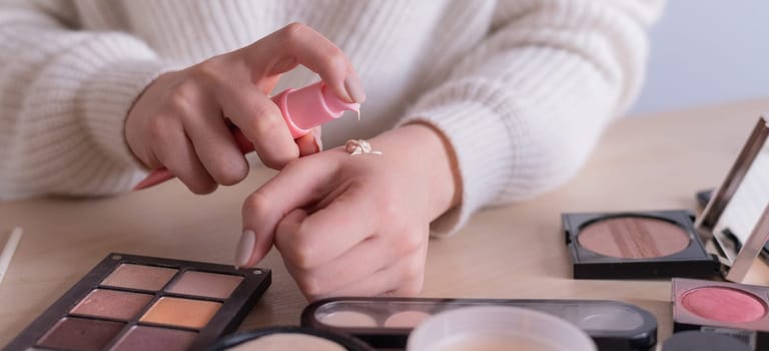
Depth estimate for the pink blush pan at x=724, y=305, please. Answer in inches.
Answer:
about 23.6 in
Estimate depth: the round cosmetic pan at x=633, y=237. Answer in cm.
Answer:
about 68.5 cm
